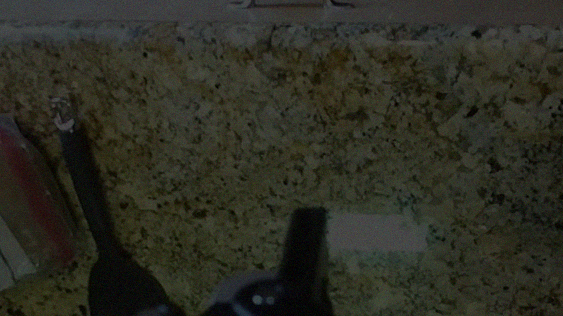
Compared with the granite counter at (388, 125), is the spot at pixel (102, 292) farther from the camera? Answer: yes
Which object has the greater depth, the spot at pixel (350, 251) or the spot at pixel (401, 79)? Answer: The spot at pixel (350, 251), it's more distant.
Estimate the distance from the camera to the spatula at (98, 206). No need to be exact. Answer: Roughly 68 cm from the viewpoint.
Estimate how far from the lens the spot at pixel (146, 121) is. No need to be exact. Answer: Approximately 63 cm.
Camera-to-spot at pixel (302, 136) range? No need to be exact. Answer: Looks like 59 cm.
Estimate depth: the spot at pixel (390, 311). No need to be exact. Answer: It's 66 cm away.
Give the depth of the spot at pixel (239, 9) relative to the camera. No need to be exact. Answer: 65 cm.
